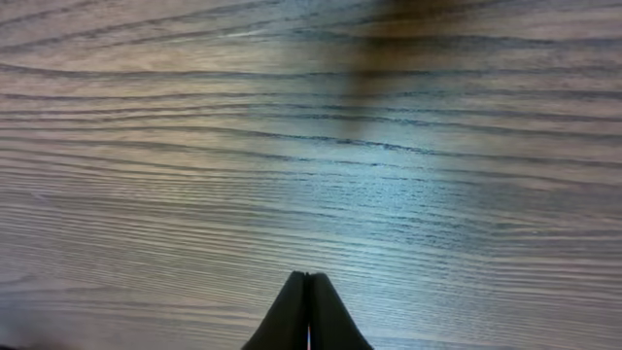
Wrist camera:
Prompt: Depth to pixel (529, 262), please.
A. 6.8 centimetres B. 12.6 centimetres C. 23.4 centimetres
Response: B

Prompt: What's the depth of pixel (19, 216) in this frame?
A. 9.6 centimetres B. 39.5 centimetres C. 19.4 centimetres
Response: C

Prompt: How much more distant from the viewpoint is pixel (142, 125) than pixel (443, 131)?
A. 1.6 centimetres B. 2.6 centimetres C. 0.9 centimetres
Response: B

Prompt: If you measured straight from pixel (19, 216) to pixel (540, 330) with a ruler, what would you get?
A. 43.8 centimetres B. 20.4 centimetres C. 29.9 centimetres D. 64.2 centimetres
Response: C

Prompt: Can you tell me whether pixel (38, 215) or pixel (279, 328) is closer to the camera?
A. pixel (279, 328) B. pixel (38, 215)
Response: A

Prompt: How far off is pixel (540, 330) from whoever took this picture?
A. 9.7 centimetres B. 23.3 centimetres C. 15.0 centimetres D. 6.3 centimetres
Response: C

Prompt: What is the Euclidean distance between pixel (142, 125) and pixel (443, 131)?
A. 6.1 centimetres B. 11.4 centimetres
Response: B

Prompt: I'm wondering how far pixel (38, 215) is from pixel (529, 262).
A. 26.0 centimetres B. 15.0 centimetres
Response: A

